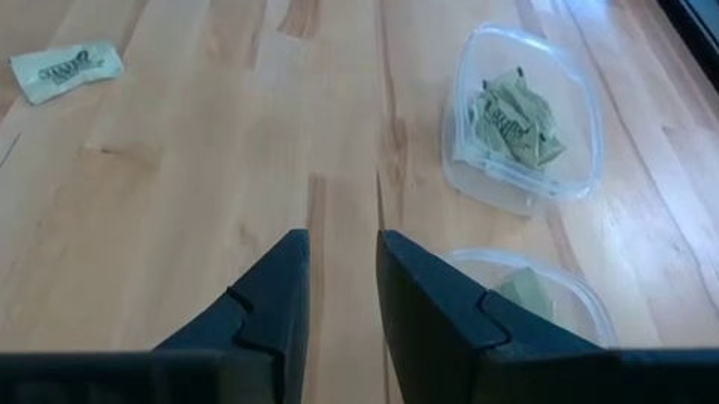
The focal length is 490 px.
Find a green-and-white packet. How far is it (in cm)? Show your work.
Pixel: (52, 70)
Opposite edges: (18, 83), (115, 50)
Span in pixels = √((115 − 18)² + (83 − 50)²) = 102 px
Physical span ≈ 6.0 cm
Depth = focal length × physical span / span in pixels = 490 × 6.0 / 102 = 28.8 cm
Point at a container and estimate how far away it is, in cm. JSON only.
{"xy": [573, 170], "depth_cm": 32.4}
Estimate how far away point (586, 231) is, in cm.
32.1
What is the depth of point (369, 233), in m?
0.280
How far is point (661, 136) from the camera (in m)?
0.404
